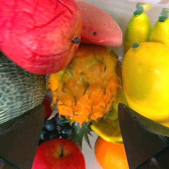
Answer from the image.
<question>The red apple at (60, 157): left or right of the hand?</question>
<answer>Left</answer>
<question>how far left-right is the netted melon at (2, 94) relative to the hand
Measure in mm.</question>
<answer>Left by 78 millimeters</answer>
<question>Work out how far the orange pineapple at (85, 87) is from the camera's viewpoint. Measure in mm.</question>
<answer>~149 millimeters</answer>
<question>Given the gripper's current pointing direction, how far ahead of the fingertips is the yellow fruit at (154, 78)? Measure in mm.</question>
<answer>~12 millimeters</answer>
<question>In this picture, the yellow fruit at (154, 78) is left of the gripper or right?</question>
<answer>Right</answer>
